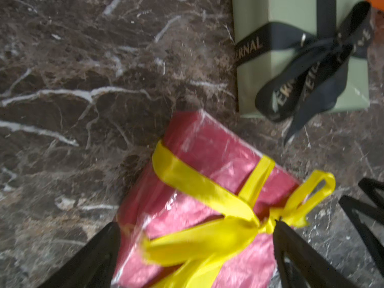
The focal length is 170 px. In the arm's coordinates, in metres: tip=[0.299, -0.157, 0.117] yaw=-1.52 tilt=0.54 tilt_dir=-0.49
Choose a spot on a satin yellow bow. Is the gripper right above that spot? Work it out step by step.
Satin yellow bow: pixel (204, 238)
Where the gripper would land: (182, 207)
Gap right in the picture: about 0.017 m
Gap up in the picture: about -0.024 m
Picture right, in the arm's axes = (cos(yaw), sin(yaw)) = (cos(-1.52), sin(-1.52)) = (0.051, -0.999)
Picture up, in the arm's axes = (-sin(yaw), cos(yaw)) = (0.999, 0.051)
Move = gap right * picture right + gap up * picture up = 0.017 * (0.051, -0.999) + (-0.024) * (0.999, 0.051) = (-0.023, -0.018) m
Goal = tip + move = (0.299, -0.157) + (-0.023, -0.018) = (0.276, -0.175) m
Length of the move = sqrt((-0.023)^2 + (-0.018)^2) = 0.029 m
Lined up (within 0.02 m)? 0.029 >= 0.02, so no
